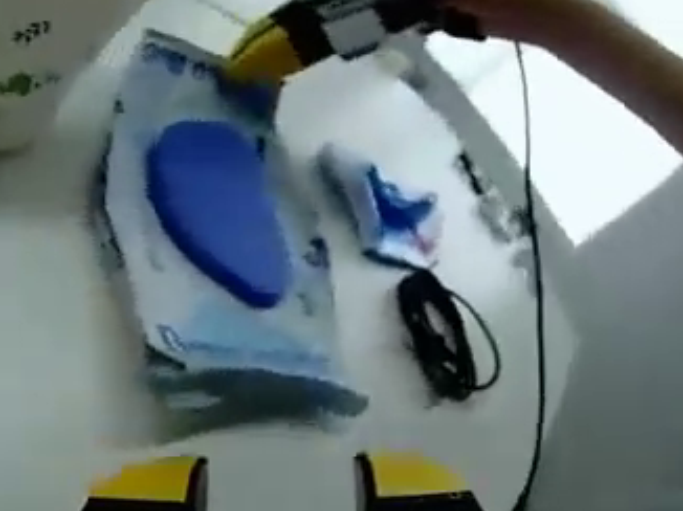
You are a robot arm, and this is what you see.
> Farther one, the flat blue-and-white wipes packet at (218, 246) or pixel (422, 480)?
the flat blue-and-white wipes packet at (218, 246)
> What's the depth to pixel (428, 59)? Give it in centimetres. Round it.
261 cm
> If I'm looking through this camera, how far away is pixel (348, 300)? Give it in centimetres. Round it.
26 cm
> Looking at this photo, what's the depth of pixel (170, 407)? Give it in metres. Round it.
0.13 m
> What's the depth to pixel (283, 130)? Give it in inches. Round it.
14 in
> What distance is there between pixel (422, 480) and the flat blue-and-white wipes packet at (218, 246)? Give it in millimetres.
123 mm
